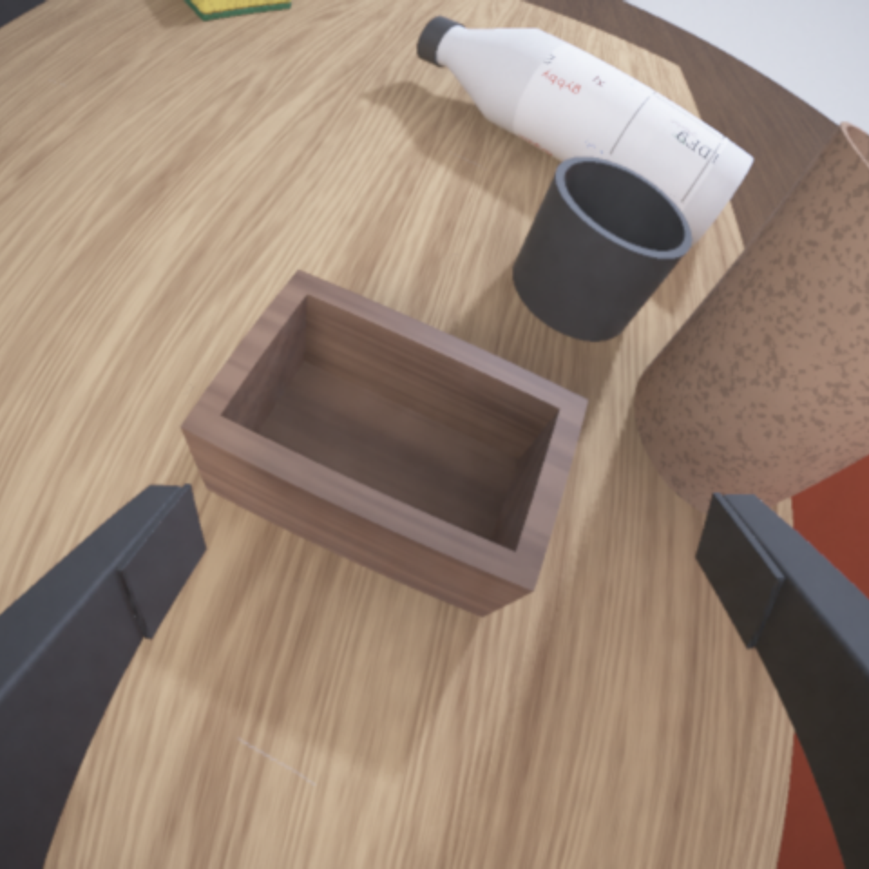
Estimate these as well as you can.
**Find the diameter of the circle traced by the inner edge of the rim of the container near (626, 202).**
~49 millimetres

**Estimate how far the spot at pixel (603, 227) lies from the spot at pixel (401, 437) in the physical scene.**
~130 millimetres

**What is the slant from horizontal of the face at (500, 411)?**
~90 deg

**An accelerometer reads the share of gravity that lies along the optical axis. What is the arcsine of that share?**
~60 deg

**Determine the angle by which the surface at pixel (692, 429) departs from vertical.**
~2 deg

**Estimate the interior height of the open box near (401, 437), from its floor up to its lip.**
~31 millimetres

